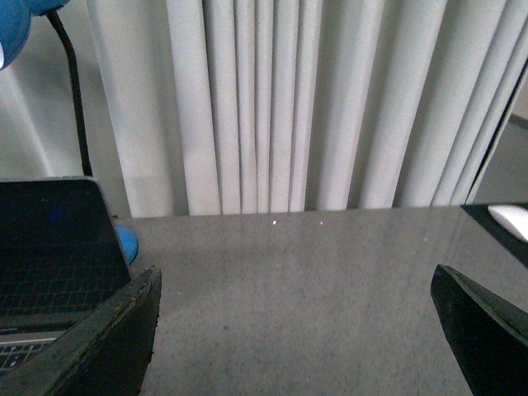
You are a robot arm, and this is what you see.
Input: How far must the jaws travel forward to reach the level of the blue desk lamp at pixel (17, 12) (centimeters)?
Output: Estimated 27.4 centimeters.
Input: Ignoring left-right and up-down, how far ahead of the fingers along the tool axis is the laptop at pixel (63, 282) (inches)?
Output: It's 6.9 inches.
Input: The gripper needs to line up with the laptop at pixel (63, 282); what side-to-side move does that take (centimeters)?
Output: It comes to 21.8 centimeters left.
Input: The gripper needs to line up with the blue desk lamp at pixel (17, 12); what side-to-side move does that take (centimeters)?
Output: That's 23.8 centimeters left.
